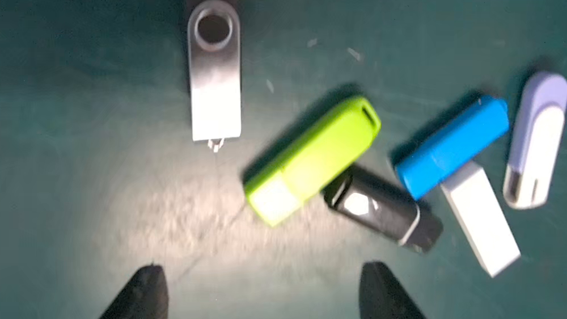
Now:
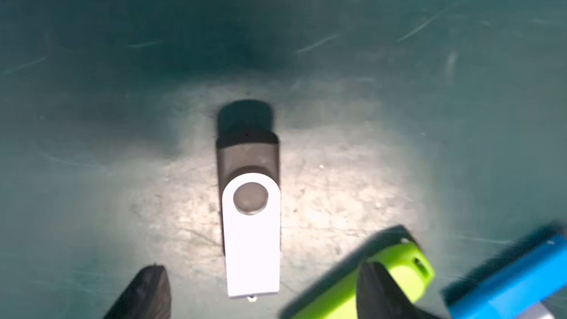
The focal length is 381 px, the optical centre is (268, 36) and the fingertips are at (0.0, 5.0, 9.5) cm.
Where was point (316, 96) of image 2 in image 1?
out of view
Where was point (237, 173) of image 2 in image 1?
[200, 3]
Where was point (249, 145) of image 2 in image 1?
out of view
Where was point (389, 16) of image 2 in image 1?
out of view
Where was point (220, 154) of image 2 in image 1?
out of view
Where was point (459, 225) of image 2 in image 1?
[401, 84]
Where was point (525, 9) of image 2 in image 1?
out of view
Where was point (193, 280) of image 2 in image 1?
[160, 129]
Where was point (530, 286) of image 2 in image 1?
[463, 141]
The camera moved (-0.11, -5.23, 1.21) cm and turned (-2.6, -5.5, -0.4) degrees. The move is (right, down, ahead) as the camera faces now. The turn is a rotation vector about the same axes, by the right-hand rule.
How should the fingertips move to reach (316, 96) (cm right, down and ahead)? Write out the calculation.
Match in image 1: out of view, so can't triangulate
Estimated depth ~ 11.8 cm
Right of the camera ~ 1.5 cm
Down from the camera ~ 1.7 cm
Offset = (right, down, depth) - fingertips = (1.5, 1.7, 11.8) - (0.0, 5.0, 9.5) = (1.5, -3.3, 2.3) cm
Between the fingers? no
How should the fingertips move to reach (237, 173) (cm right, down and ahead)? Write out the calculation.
Match in image 1: (200, 3)
Lens distortion: small
With the camera's turn undone = (200, 3) rotated by (2.6, 5.5, 0.4) degrees = (237, -14)
Shift in y = -14 - 173 = -187 px
Pixels from centre = -14 - 36 = -50 px
Depth = (focal length * move down - pixels from centre * move ahead) / shift = (381 * (-5.23) - (-50) * 1.21) / (-187) = (-1992.63 - (-60.5)) / (-187) = -1932.13 / (-187) = 10.3 cm
Right of the camera ~ -0.9 cm
Down from the camera ~ 3.5 cm
Offset = (right, down, depth) - fingertips = (-0.9, 3.5, 10.3) - (0.0, 5.0, 9.5) = (-0.9, -1.5, 0.8) cm
Between the fingers? maybe
